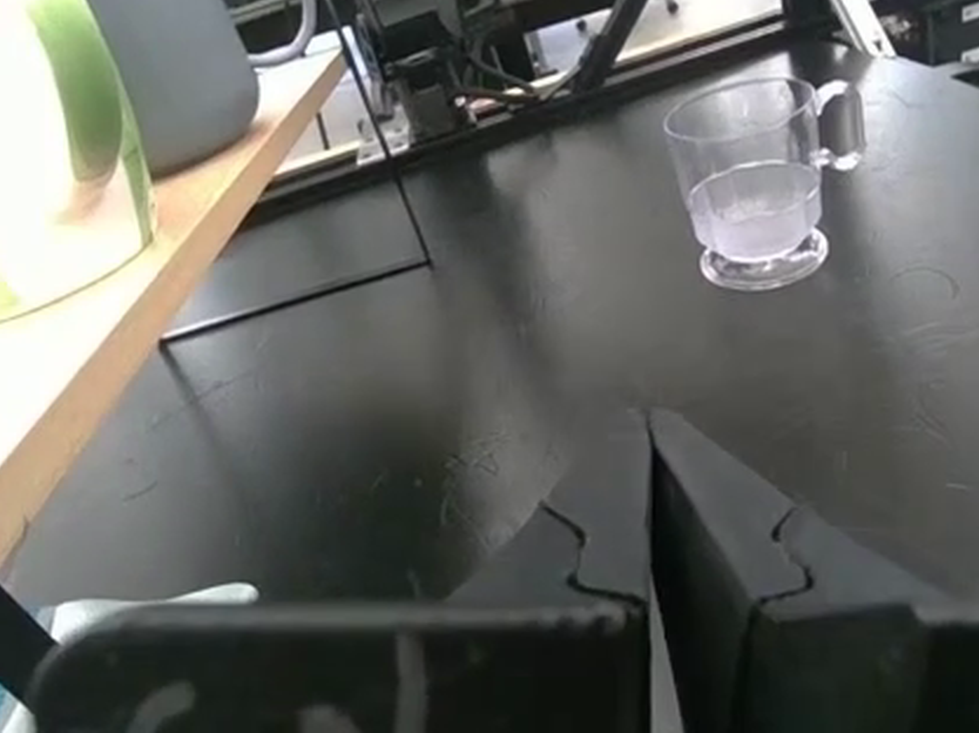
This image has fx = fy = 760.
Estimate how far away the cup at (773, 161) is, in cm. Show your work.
Actual span ≈ 10.0 cm
Opposite edges: (753, 80), (802, 276)
Apparent span = sqrt((802 - 753)^2 + (276 - 80)^2) = 202 px
Distance from the camera = focal length * actual span / apparent span = 760 * 10.0 / 202 = 37.6 cm
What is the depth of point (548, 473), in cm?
30.5
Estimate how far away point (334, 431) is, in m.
0.370
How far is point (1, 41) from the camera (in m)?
0.149
